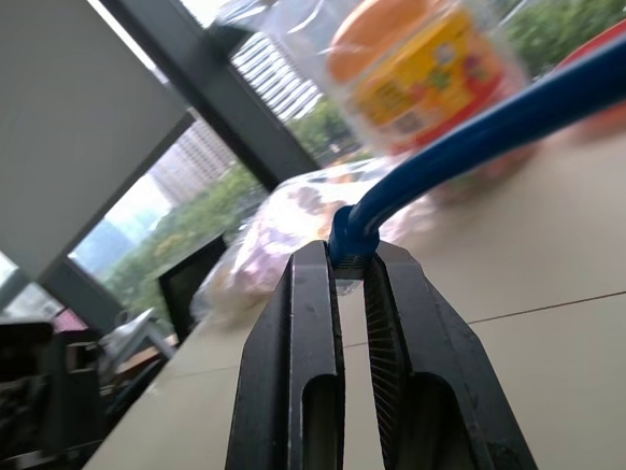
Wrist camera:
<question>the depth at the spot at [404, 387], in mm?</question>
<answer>63 millimeters</answer>
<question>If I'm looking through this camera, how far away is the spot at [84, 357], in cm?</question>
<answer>27.0 centimeters</answer>
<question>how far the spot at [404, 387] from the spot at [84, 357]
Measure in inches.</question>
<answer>10.6 inches</answer>
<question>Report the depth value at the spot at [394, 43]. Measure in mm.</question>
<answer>362 millimeters</answer>
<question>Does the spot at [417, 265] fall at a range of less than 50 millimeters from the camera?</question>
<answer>nope</answer>
